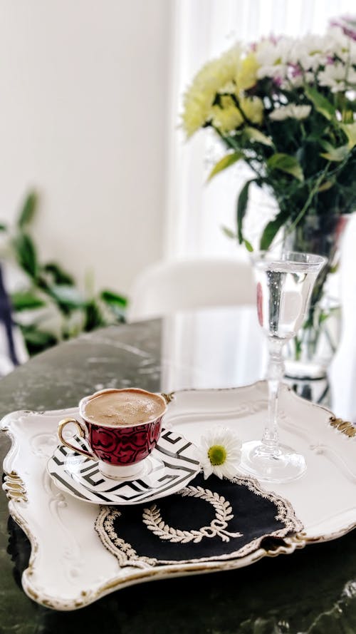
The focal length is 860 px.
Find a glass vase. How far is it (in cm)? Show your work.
Location: (320, 309)
Endpoints: (310, 399), (322, 216)
Apparent size = sqrt((322 - 310)^2 + (399 - 216)^2) = 183 px
True size: about 18.9 cm
Depth = focal length * true size / apparent size = 860 * 18.9 / 183 = 88.8 cm
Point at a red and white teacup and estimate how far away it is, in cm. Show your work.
Location: (119, 428)
Endpoints: (76, 451), (164, 401)
Apparent size = sqrt((164 - 76)^2 + (451 - 401)^2) = 101 px
True size: about 7.2 cm
Depth = focal length * true size / apparent size = 860 * 7.2 / 101 = 61.3 cm
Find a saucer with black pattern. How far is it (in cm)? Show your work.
Location: (119, 492)
Endpoints: (53, 479), (199, 466)
Apparent size = sqrt((199 - 53)^2 + (479 - 466)^2) = 147 px
True size: about 10.4 cm
Depth = focal length * true size / apparent size = 860 * 10.4 / 147 = 60.8 cm
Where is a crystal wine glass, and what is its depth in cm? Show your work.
Location: (279, 328)
Endpoints: (268, 480), (288, 251)
Apparent size = sqrt((288 - 268)^2 + (480 - 251)^2) = 230 px
True size: about 17.8 cm
Depth = focal length * true size / apparent size = 860 * 17.8 / 230 = 66.6 cm
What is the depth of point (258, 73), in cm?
78.9
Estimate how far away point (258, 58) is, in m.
0.788
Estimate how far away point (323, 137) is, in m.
0.792
